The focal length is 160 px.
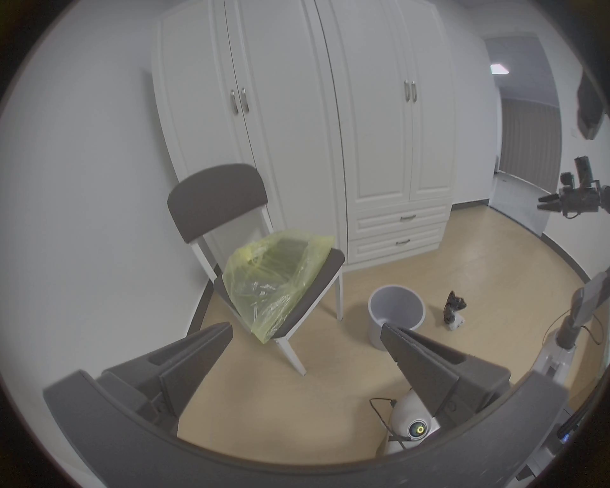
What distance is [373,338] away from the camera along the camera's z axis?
24.63 inches

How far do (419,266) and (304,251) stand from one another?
3.107 feet

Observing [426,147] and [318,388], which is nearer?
[318,388]

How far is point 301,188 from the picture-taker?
760 millimetres

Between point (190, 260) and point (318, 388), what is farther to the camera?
point (190, 260)

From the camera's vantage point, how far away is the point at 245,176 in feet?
1.986

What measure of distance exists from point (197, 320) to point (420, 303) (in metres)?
1.194

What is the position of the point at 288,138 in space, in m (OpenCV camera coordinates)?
(-0.068, -0.458, 0.631)

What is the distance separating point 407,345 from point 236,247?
3.042 feet

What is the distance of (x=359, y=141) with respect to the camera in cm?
66.3

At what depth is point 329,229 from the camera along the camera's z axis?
896 mm

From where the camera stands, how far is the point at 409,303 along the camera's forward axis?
0.621 metres

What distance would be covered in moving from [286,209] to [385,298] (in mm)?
630

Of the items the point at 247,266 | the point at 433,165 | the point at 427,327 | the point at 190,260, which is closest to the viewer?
the point at 247,266

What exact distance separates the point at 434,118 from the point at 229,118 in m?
1.021

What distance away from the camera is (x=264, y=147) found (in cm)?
64.1

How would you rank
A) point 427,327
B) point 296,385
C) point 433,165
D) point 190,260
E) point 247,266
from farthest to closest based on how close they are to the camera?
point 190,260 → point 433,165 → point 427,327 → point 296,385 → point 247,266

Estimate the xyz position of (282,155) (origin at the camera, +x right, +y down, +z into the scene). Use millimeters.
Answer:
(-99, -393, 668)

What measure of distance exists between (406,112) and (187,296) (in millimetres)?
1575

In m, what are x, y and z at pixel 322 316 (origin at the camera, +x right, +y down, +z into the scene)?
(0.098, 0.387, 0.848)

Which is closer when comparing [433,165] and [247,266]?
[247,266]

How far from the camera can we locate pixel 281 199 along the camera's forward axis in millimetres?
776

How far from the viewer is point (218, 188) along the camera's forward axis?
53.0cm
